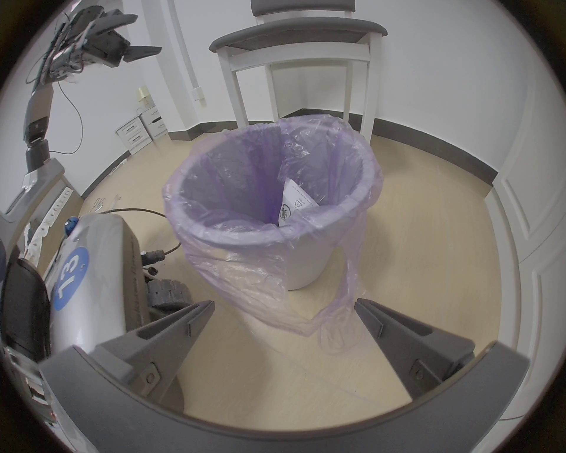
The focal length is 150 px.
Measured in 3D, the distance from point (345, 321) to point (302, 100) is 41.9 inches.
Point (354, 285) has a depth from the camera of 11.2 inches.
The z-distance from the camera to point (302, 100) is 29.7 inches.
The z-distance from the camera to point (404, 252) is 12.0 inches.
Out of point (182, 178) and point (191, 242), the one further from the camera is point (182, 178).
